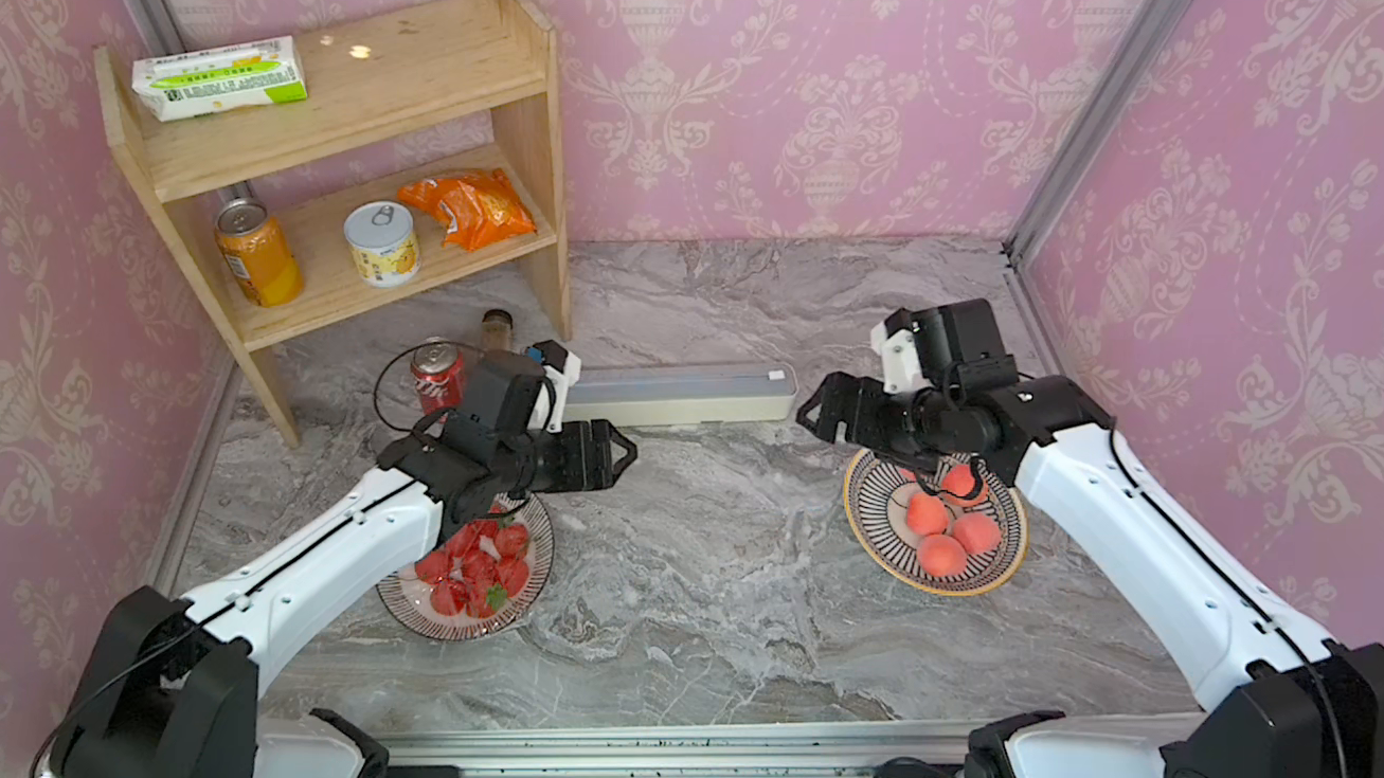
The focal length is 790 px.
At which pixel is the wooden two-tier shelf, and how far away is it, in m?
(420, 151), 1.128 m
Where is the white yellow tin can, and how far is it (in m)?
(379, 236), 0.868 m
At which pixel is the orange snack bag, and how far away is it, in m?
(482, 210), 0.910 m
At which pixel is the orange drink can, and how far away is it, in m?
(261, 257), 0.809 m
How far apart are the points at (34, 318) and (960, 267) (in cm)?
120.0
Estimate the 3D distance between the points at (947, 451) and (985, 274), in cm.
64.2
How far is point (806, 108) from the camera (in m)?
1.069
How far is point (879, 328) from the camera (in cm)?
79.2
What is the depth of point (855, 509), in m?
0.933
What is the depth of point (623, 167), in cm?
114.8
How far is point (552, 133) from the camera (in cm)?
83.5
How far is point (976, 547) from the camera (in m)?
0.878
